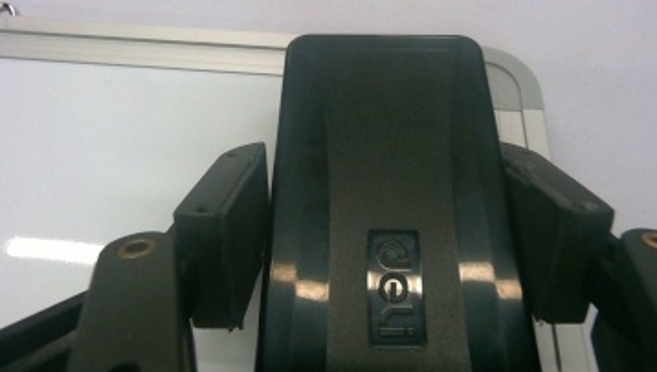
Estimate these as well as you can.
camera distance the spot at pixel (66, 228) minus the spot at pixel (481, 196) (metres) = 0.039
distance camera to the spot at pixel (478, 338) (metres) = 0.066
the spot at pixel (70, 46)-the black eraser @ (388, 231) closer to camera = black eraser @ (388, 231)
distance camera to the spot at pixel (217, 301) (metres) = 0.073
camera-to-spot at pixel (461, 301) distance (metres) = 0.069
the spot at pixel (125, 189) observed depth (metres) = 0.120
